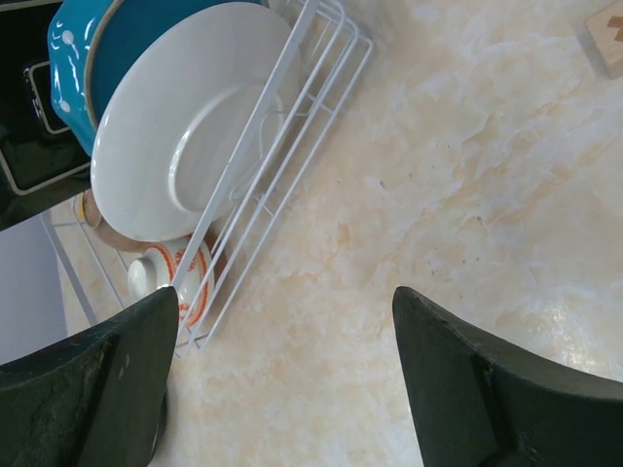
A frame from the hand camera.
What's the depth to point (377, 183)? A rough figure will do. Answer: about 35 centimeters
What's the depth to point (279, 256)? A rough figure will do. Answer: about 43 centimeters
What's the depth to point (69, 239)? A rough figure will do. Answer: about 78 centimeters
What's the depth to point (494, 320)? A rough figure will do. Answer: about 29 centimeters
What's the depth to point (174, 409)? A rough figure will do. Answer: about 55 centimeters
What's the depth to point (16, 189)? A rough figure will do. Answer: about 33 centimeters
